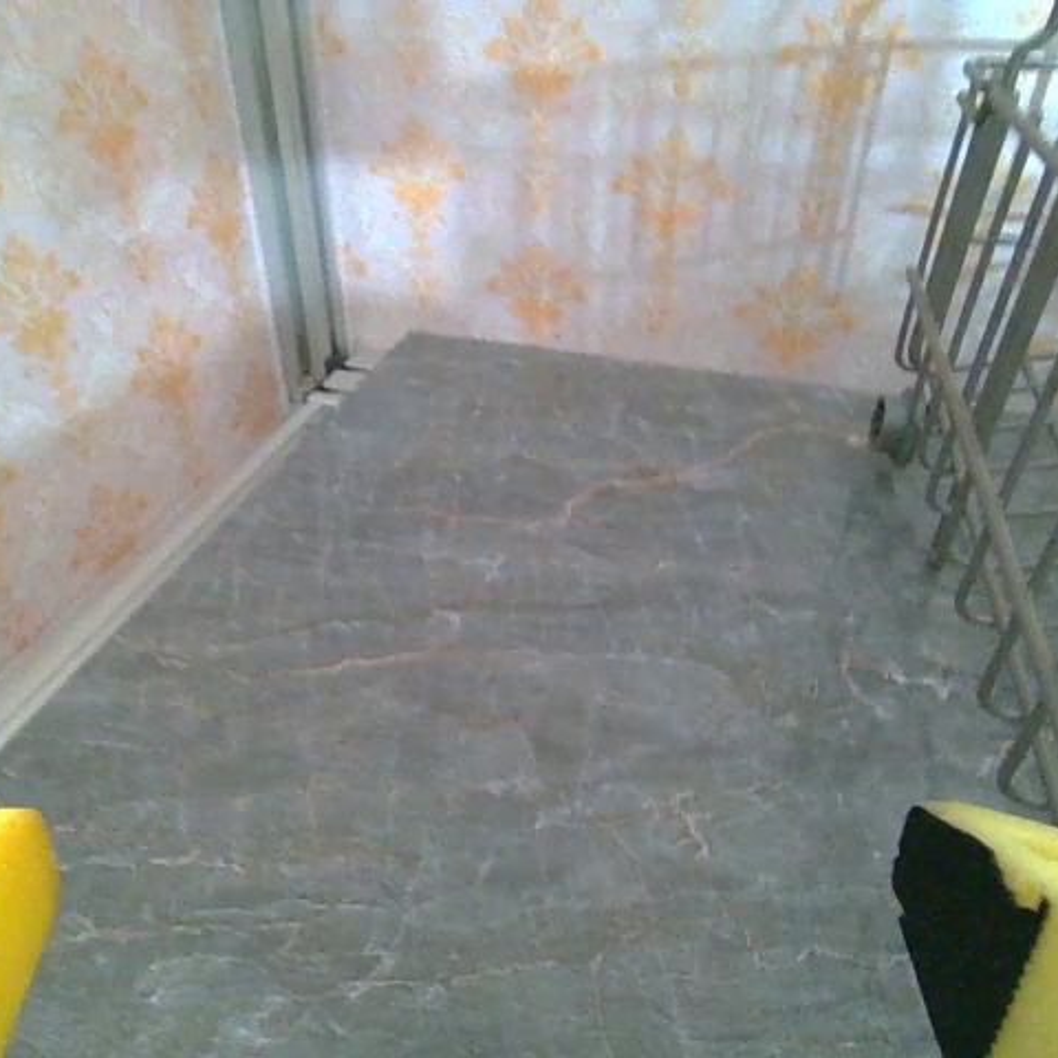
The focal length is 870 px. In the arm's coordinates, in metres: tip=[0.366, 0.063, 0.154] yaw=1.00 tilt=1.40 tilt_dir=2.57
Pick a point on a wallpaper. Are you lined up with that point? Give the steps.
Wallpaper: at (682, 181)
Where the gripper would land if it went straight down: below the image
Error right in the image ≈ 0.112 m
Error up in the image ≈ 0.408 m
Image right, in the arm's axes = (cos(yaw), sin(yaw)) = (cos(1.00), sin(1.00)) = (0.540, 0.841)
Image up, in the arm's axes = (-sin(yaw), cos(yaw)) = (-0.841, 0.540)
Move = error right × image right + error up × image up = 0.112 × (0.540, 0.841) + 0.408 × (-0.841, 0.540) = (-0.283, 0.315) m
Goal = tip + move = (0.366, 0.063) + (-0.283, 0.315) = (0.083, 0.378) m
Distance to move = √((-0.283)² + 0.315²) = 0.423 m
Lined up (within 0.02 m)? 0.423 ≥ 0.02, so no
